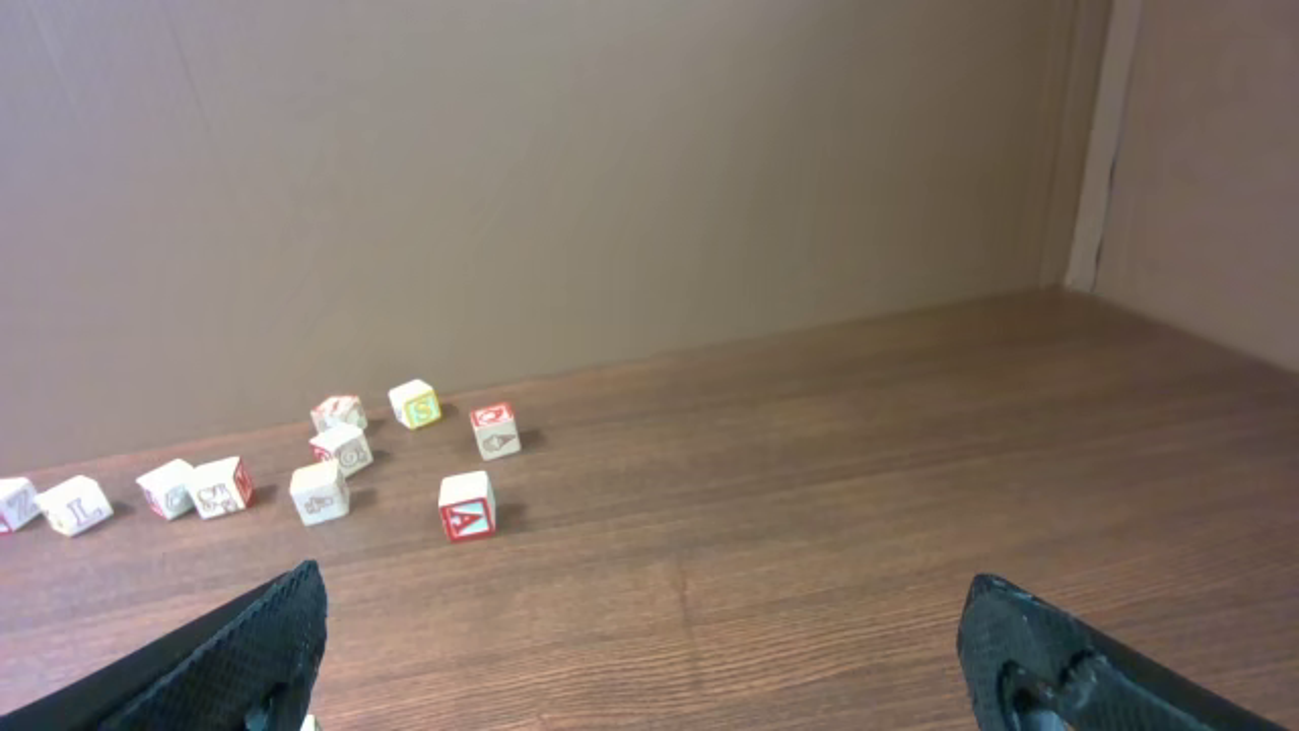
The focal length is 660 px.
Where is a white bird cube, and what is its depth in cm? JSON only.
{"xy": [317, 488], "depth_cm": 44.8}
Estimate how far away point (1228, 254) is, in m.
0.528
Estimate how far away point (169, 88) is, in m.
0.496
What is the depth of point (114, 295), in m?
0.548
